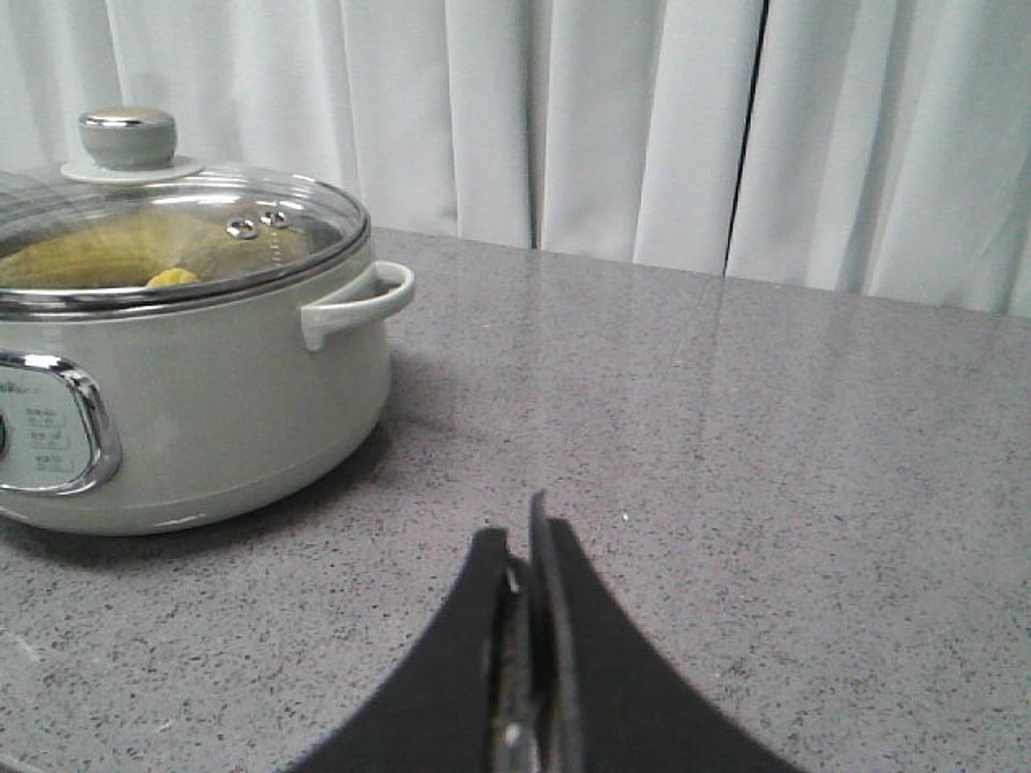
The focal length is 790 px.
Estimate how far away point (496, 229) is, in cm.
84.6
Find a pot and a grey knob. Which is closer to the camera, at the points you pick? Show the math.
Pot: at (195, 358), depth ≈ 36.0 cm
Grey knob: at (131, 137), depth ≈ 46.1 cm
Comparison: 36.0 < 46.1
Closer to the camera: pot
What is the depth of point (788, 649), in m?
0.360
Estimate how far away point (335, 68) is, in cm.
82.8
